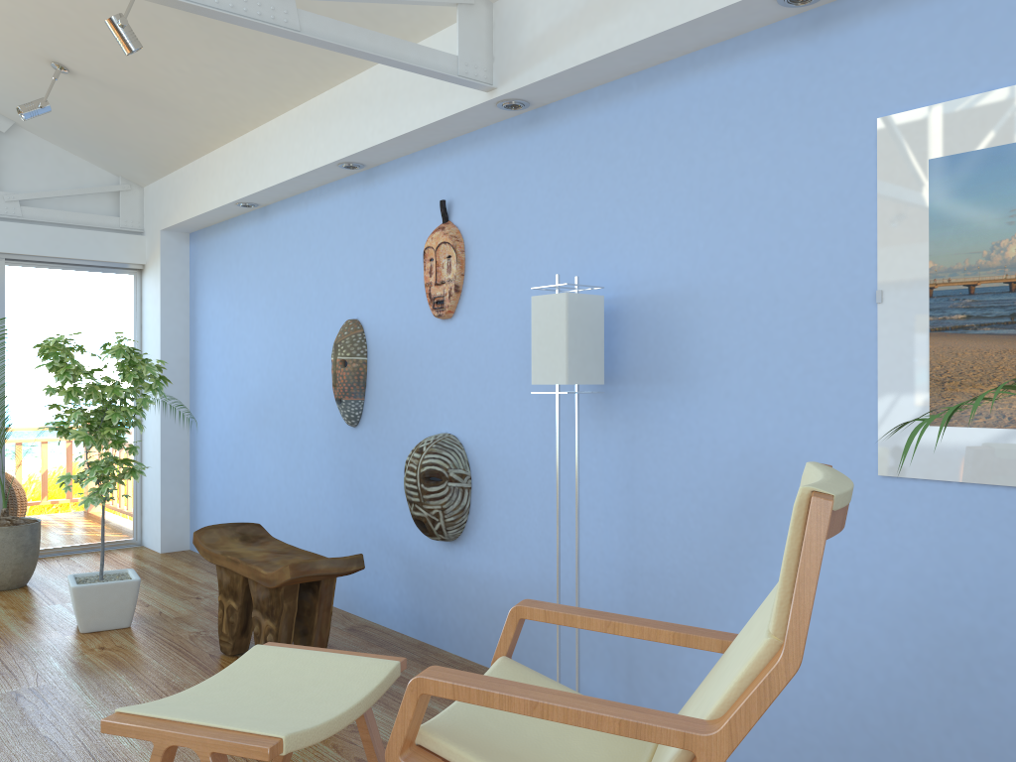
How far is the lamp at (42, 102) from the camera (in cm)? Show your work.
Opposite edges: (65, 66), (22, 120)
Real size ≈ 37.1 cm
Size in pixels = √((65 - 22)² + (120 - 66)²) = 69 px
Focal length ≈ 880 px
Depth = focal length × real size / size in pixels = 880 × 37.1 / 69 = 473.2 cm
